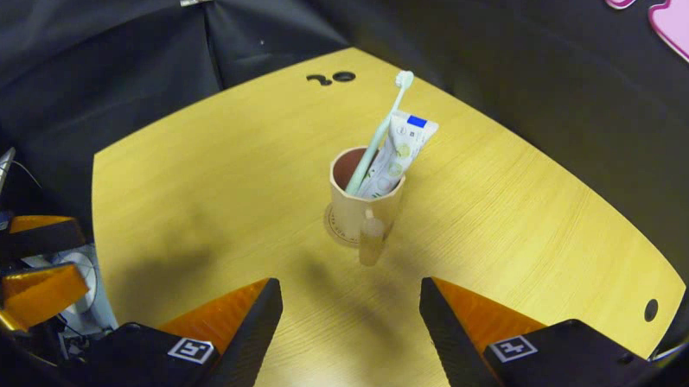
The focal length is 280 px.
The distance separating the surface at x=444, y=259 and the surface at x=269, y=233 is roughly 24 cm.
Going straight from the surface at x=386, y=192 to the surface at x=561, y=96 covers 36 cm.
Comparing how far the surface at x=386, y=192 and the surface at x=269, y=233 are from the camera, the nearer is the surface at x=386, y=192.
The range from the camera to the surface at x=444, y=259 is 34 cm.
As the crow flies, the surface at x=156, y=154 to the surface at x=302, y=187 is 34 cm.
